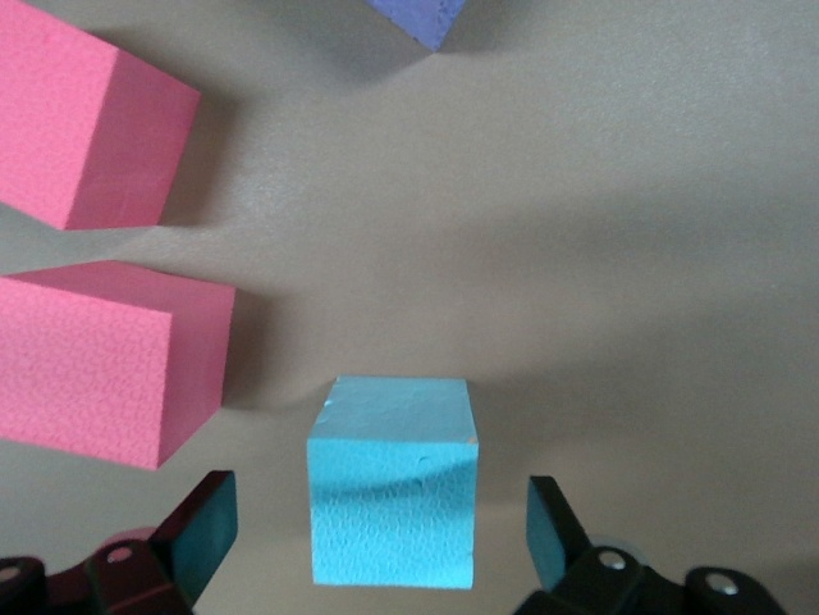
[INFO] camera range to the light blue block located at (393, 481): 7 inches
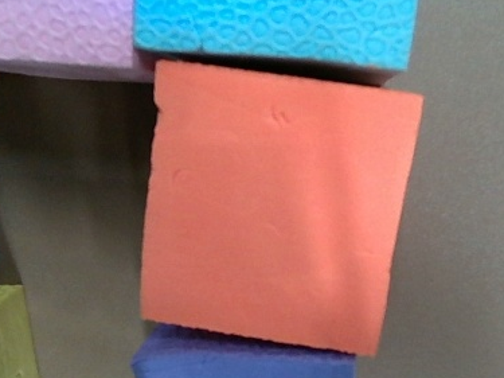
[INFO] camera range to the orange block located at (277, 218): 5 inches
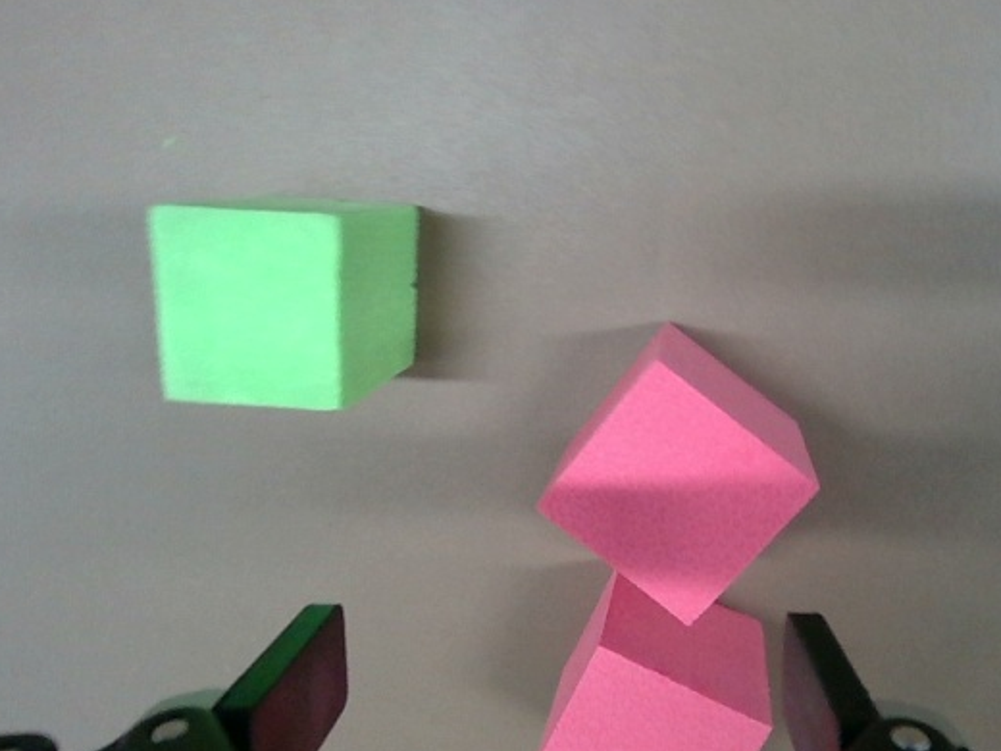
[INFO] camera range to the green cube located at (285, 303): 9 inches
